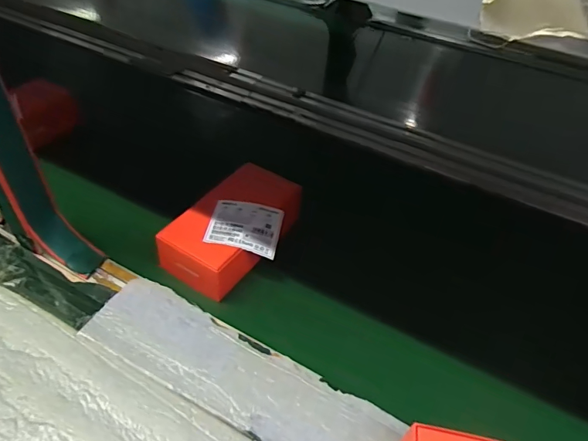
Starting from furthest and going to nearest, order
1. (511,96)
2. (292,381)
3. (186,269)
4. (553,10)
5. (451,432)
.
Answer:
1. (511,96)
2. (186,269)
3. (292,381)
4. (451,432)
5. (553,10)

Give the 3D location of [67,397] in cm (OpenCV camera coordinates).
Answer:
(-21.0, 16.4, 39.2)

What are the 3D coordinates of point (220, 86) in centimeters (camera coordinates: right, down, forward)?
(-14.2, -25.4, 84.8)

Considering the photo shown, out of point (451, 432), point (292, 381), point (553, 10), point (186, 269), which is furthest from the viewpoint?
point (186, 269)

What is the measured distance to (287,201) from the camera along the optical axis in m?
0.57

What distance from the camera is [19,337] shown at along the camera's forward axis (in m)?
0.43

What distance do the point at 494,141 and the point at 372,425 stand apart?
562mm

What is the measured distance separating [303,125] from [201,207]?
31.0cm

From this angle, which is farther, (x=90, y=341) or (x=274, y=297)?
(x=274, y=297)

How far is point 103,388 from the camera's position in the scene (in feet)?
1.32

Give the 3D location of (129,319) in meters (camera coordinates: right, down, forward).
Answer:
(-0.176, 0.106, 0.457)

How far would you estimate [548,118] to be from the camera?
2.389 ft

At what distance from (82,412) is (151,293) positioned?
13.7 cm

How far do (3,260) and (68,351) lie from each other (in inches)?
5.89

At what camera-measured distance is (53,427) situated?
0.37 meters

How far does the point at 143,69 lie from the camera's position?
34.88 inches

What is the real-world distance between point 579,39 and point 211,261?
14.70 inches

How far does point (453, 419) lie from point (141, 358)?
1.073ft

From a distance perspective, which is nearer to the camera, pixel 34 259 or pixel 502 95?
pixel 34 259

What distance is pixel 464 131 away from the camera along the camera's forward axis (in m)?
0.80

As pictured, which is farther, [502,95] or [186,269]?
[502,95]

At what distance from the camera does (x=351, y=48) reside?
125.4 centimetres

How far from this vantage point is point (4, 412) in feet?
1.23
